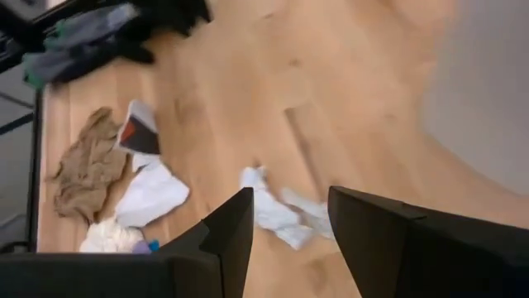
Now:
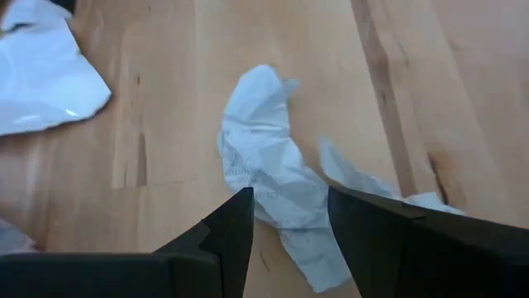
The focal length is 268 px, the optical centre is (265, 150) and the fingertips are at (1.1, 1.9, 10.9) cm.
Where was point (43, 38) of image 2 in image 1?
[154, 171]
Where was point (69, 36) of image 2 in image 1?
[164, 168]
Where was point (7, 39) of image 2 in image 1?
[138, 175]
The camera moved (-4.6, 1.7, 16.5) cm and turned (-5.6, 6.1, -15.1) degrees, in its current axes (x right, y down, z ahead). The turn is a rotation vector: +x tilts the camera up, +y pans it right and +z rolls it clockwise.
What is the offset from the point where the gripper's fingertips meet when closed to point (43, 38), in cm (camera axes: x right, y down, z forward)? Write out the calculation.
Match in image 1: (154, 171)
Lens distortion: small
Corrected for the turn = (154, 171) rotated by (5.6, -6.1, 15.1) degrees = (121, 110)
Parallax in x = 121 - 43 = 78 px
Pixels from centre = 121 - 265 = -144 px
Depth = (focal length × move right - pixels from centre × move ahead) / parallax = (268 × (-4.6) - (-144) × 16.5) / 78 = (-1232.8 - (-2376)) / 78 = 1143.2 / 78 = 14.7 cm
Right of the camera = (x - centre x) × depth / focal length = (43 - 265) × 14.7 / 268 = -12.2 cm
Down from the camera = (y - centre y) × depth / focal length = (38 - 150) × 14.7 / 268 = -6.1 cm
Offset = (right, down, depth) - fingertips = (-12.2, -6.1, 14.7) - (1.1, 1.9, 10.9) = (-13.3, -8.0, 3.8) cm
Between the fingers? no
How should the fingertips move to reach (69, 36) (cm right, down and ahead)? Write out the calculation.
Match in image 1: (164, 168)
Lens distortion: small
Corrected for the turn = (164, 168) rotated by (5.6, -6.1, 15.1) degrees = (132, 110)
Parallax in y = 110 - 36 = 74 px
Pixels from centre = 110 - 150 = -40 px
Depth = (focal length × move down - pixels from centre × move ahead) / parallax = (268 × 1.7 - (-40) × 16.5) / 74 = (455.6 - (-660)) / 74 = 1115.6 / 74 = 15.1 cm
Right of the camera ≈ -11.2 cm
Down from the camera ≈ -6.5 cm
Offset = (right, down, depth) - fingertips = (-11.2, -6.5, 15.1) - (1.1, 1.9, 10.9) = (-12.3, -8.4, 4.2) cm
Between the fingers? no
